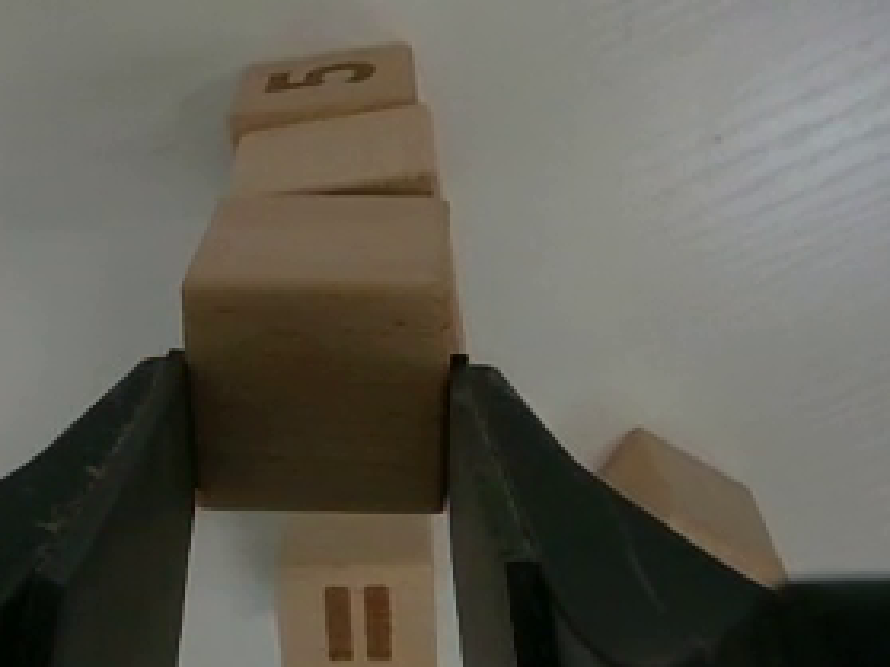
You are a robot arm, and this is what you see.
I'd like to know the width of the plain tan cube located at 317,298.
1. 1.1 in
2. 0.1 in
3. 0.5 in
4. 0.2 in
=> 1
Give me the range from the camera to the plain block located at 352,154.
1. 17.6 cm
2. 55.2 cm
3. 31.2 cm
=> 1
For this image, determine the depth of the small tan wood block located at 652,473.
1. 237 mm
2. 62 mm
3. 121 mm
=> 1
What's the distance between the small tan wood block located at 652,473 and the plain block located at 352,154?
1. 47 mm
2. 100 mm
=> 2
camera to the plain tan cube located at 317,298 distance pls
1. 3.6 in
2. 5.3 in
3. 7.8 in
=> 2
